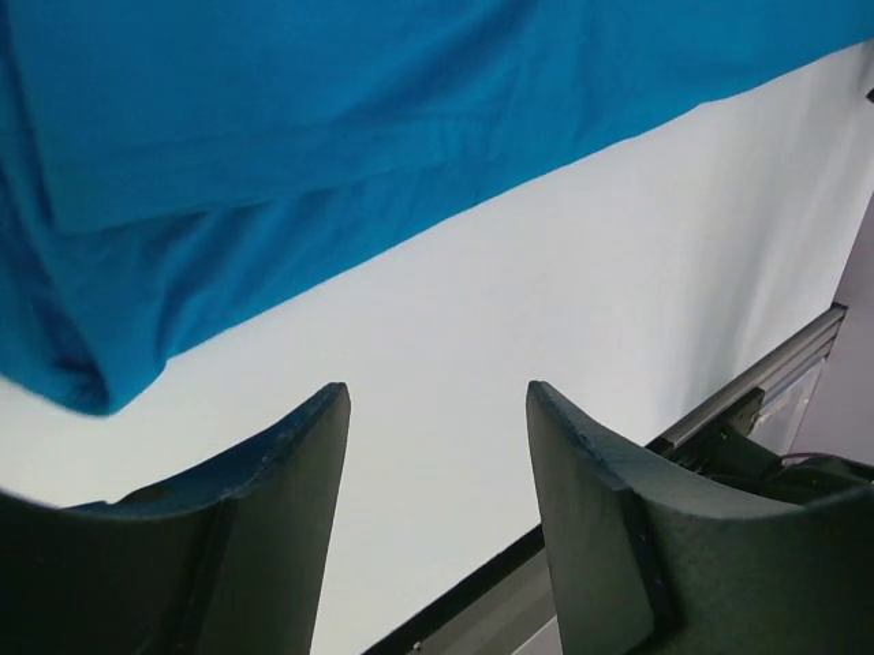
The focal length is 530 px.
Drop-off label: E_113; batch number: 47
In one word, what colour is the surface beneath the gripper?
White
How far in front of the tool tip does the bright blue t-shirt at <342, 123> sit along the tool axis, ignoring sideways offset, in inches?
~3.7 in
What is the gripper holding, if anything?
Nothing
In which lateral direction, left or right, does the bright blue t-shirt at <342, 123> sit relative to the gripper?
left
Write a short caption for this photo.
A gripper's two dark fingers are open above a white surface with blue fabric lying on it.
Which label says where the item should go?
E_113
